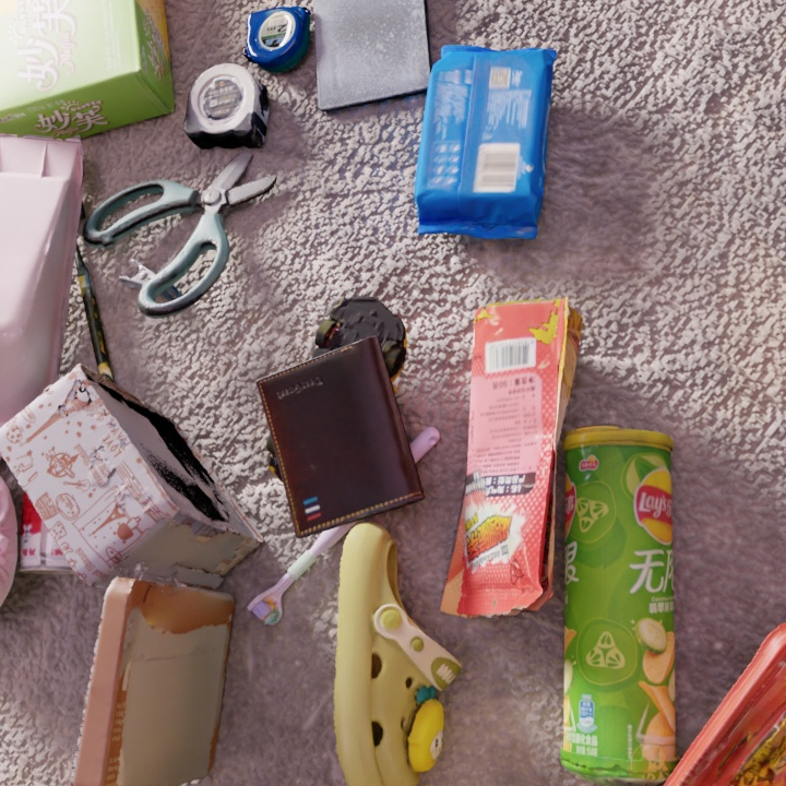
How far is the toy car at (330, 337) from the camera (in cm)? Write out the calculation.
Endpoints: (267, 463), (405, 325)
True size ~ 14.4 cm
Apparent size = sqrt((405 - 267)**2 + (463 - 325)**2) = 195 px
Focal length ~ 1000 px
Depth = focal length * true size / apparent size = 1000 * 14.4 / 195 = 73.8 cm
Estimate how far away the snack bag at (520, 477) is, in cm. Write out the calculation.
Endpoints: (531, 301), (494, 615)
True size ~ 21.0 cm
Apparent size = sqrt((531 - 494)**2 + (615 - 301)**2) = 316 px
Depth = focal length * true size / apparent size = 1000 * 21.0 / 316 = 66.5 cm
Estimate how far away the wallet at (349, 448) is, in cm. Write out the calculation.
Endpoints: (316, 356), (365, 518)
True size ~ 11.9 cm
Apparent size = sqrt((365 - 316)**2 + (518 - 356)**2) = 169 px
Depth = focal length * true size / apparent size = 1000 * 11.9 / 169 = 70.4 cm
